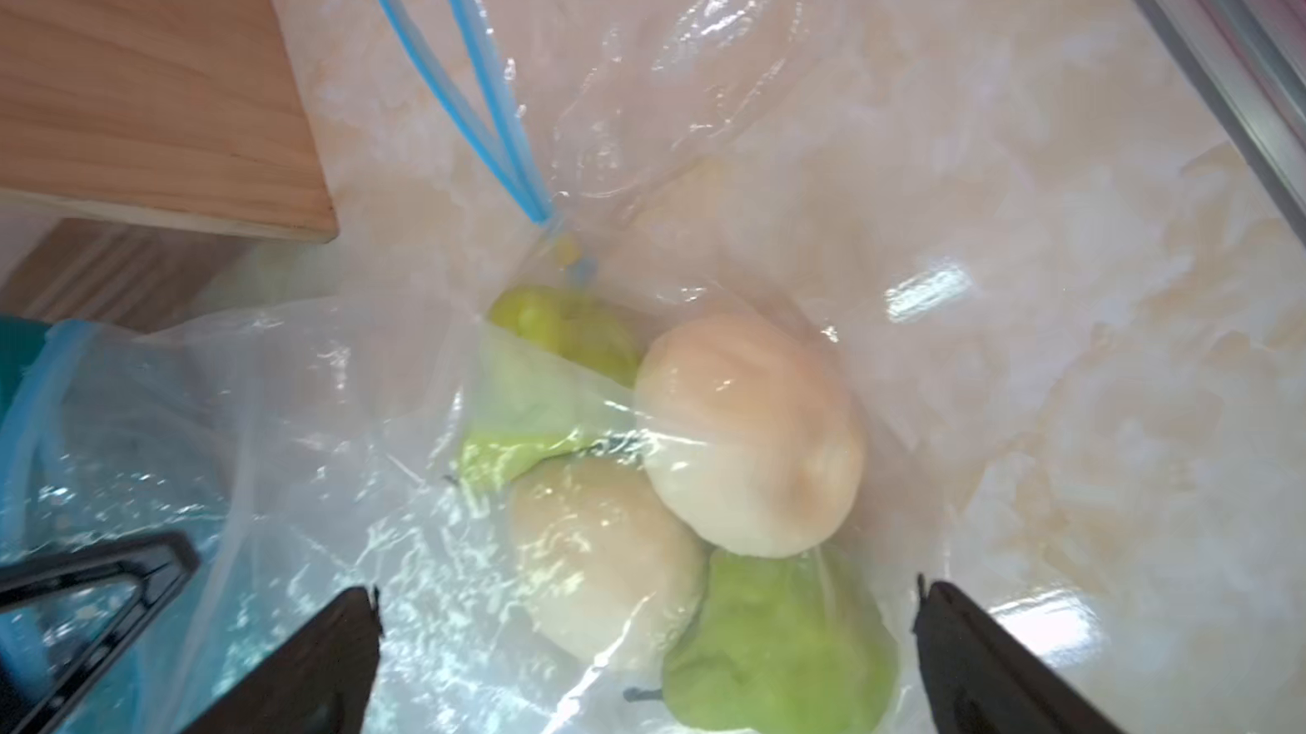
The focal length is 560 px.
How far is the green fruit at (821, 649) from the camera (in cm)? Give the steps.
Real size: about 7.5 cm
Endpoints: (693, 622), (898, 666)
Size in the image = sqrt((898 - 693)^2 + (666 - 622)^2) = 210 px
Depth = focal length * real size / size in the image = 560 * 7.5 / 210 = 20.0 cm
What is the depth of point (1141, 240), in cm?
19.8
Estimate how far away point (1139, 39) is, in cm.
20.0
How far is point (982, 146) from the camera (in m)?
0.216
